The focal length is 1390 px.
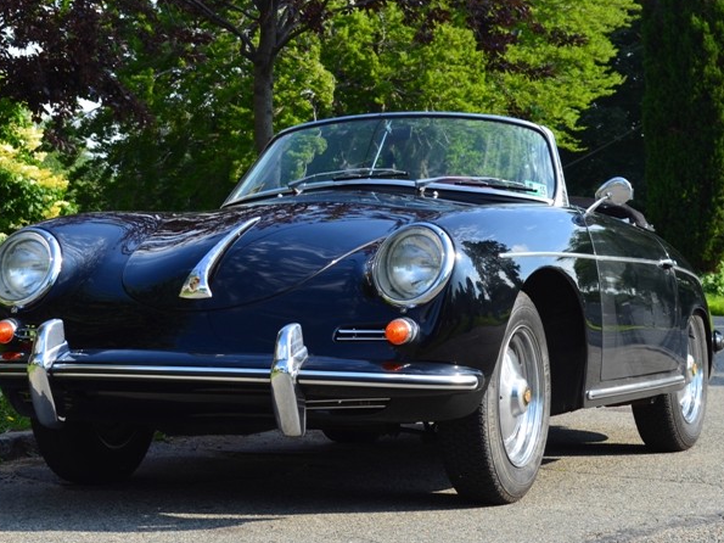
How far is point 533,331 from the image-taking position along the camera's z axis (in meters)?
5.08

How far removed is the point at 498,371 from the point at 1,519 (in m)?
1.79

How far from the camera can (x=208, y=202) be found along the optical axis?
91.6 feet

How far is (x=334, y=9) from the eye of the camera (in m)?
14.4

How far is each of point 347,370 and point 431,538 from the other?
59 cm

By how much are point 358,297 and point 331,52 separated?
23.6 meters

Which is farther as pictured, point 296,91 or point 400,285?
point 296,91

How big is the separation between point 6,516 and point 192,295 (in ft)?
3.34

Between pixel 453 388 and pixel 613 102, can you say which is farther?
pixel 613 102

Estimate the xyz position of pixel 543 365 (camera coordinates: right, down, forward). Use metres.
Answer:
(0.67, 0.35, 5.18)

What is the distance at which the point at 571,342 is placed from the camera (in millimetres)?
5465

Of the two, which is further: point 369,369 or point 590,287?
point 590,287

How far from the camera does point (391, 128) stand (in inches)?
241

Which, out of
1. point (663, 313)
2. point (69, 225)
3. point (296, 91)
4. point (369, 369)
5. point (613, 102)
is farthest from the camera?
point (613, 102)

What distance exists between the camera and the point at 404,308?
4.56m

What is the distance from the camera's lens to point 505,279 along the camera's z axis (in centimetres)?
484

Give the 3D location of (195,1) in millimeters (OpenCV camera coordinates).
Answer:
(-1633, -2641, 13571)

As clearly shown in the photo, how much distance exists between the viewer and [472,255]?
473cm

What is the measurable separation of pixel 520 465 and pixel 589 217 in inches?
54.2

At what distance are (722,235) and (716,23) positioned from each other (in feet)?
12.7

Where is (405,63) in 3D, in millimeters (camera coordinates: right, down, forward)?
(876, -4150, 27796)

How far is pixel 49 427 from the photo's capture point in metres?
4.93

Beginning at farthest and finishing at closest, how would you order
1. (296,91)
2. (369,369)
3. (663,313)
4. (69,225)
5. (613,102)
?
(613,102) → (296,91) → (663,313) → (69,225) → (369,369)
